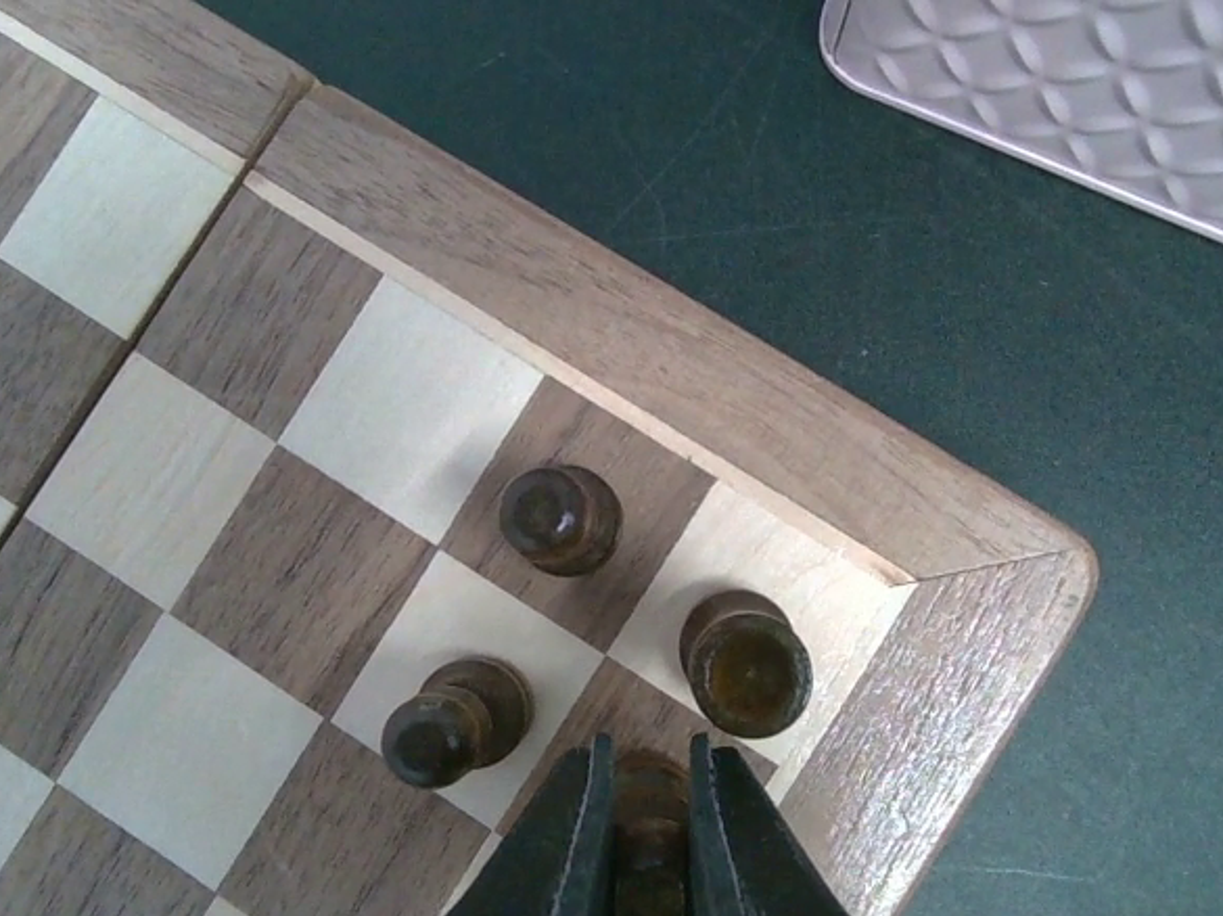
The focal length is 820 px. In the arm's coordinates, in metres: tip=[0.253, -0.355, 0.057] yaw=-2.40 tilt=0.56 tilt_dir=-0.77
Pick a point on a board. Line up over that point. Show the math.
Board: pixel (254, 544)
Where the gripper would land: (655, 790)
Gap right in the picture ≈ -0.062 m
Gap up in the picture ≈ 0.030 m
Picture right, in the arm's axes = (cos(yaw), sin(yaw)) = (cos(-2.40), sin(-2.40)) = (-0.737, -0.675)
Picture up, in the arm's axes = (-sin(yaw), cos(yaw)) = (0.675, -0.737)
Move = gap right · picture right + gap up · picture up = -0.062 · (-0.737, -0.675) + 0.030 · (0.675, -0.737) = (0.066, 0.020) m
Target = tip + move = (0.253, -0.355) + (0.066, 0.020) = (0.319, -0.335) m
Length of the move = √(0.066² + 0.020²) = 0.069 m
Lined up before the move (within 0.02 m)? 0.069 ≥ 0.02, so no
